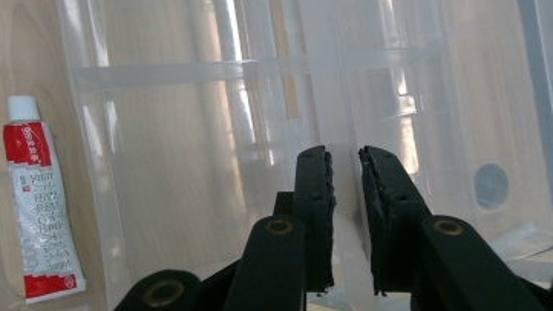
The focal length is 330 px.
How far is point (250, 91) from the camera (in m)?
0.29
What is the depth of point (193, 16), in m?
0.28
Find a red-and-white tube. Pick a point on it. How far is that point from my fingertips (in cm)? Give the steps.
Where the fingertips would meet: at (342, 172), depth ≈ 11.2 cm
Red-and-white tube: at (34, 199), depth ≈ 21.4 cm
Forward = object depth - fingertip depth = 21.4 - 11.2 = 10.2 cm
Right of the fingertips ≈ -19.1 cm
Down from the fingertips ≈ 2.4 cm
Distance = √(forward² + right² + down²) = √(10.2² + (-19.1)² + 2.4²) = 21.8 cm
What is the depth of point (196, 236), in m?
0.27
